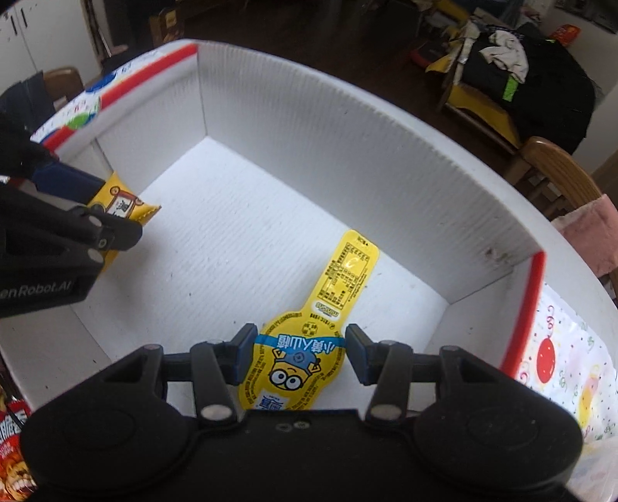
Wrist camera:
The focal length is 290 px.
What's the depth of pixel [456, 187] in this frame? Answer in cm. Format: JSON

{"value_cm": 14.1}

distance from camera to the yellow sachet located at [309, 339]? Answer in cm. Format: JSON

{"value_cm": 14.1}

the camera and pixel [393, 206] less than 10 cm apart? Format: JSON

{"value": false}

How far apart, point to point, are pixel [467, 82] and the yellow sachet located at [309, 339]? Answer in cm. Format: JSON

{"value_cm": 168.3}

